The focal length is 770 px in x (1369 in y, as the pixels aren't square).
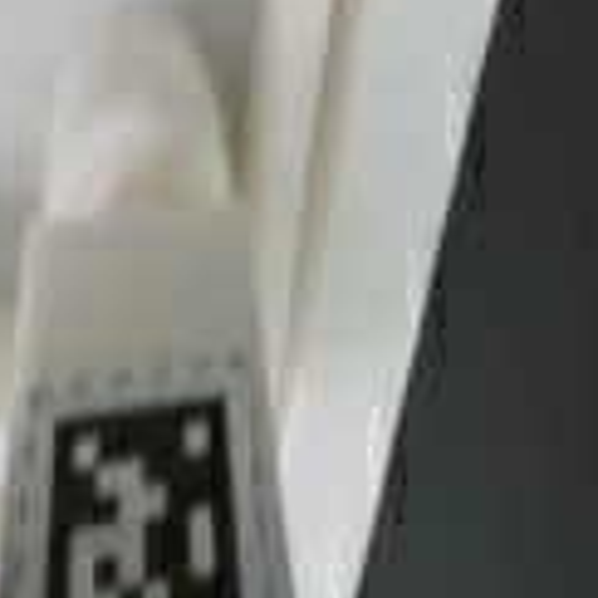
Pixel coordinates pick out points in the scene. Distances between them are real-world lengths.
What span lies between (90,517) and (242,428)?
0.018 meters

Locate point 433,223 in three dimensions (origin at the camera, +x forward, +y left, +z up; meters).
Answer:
(0.129, -0.022, 0.007)

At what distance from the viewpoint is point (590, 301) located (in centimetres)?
17.9

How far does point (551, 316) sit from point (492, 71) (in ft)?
0.128

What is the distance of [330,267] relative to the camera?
129mm

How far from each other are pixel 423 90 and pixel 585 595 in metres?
0.116

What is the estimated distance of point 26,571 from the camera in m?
0.077

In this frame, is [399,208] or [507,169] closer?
[399,208]

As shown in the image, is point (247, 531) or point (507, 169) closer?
point (247, 531)

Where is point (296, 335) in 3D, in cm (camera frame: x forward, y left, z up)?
(13.3, 0.0, -0.4)

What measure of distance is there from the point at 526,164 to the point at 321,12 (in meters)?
0.067

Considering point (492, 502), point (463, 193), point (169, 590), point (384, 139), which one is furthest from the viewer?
point (492, 502)

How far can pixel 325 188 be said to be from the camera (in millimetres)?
126

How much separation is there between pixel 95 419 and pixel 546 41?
0.108 metres

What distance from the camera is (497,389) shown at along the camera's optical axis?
181mm

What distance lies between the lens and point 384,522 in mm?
184

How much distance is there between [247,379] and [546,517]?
0.125 meters

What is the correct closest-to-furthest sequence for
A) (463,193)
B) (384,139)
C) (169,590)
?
(169,590) < (384,139) < (463,193)

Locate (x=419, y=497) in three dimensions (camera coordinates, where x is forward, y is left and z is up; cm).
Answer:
(18.5, -2.8, -2.6)

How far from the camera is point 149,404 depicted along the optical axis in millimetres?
88

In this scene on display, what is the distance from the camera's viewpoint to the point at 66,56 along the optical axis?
0.135 m

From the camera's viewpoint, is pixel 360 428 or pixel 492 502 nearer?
pixel 360 428

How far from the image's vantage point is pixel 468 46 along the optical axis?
0.121 metres
